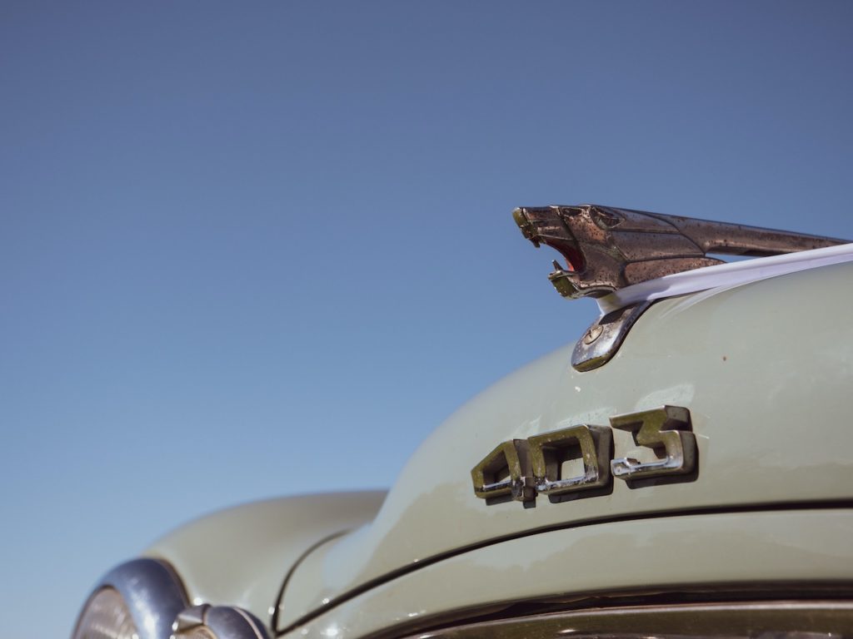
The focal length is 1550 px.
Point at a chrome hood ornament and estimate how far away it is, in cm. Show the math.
Location: (640, 245)
Edge pixels: (533, 243), (845, 243)
Span in pixels = 845 - 533 = 312 px
Physical span ≈ 19.4 cm
Depth = focal length × physical span / span in pixels = 1550 × 19.4 / 312 = 96.4 cm
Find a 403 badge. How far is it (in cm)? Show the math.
Location: (594, 453)
Edge pixels: (472, 481), (693, 436)
Span in pixels = √((693 - 472)² + (481 - 436)²) = 226 px
Physical span ≈ 13.2 cm
Depth = focal length × physical span / span in pixels = 1550 × 13.2 / 226 = 90.5 cm
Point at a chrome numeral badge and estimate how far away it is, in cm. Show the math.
Location: (660, 439)
Edge pixels: (610, 464), (689, 428)
Span in pixels = √((689 - 610)² + (464 - 428)²) = 87 px
Physical span ≈ 4.9 cm
Depth = focal length × physical span / span in pixels = 1550 × 4.9 / 87 = 87.3 cm
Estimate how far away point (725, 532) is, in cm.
84.1
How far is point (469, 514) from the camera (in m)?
1.021
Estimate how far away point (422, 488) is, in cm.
109.5
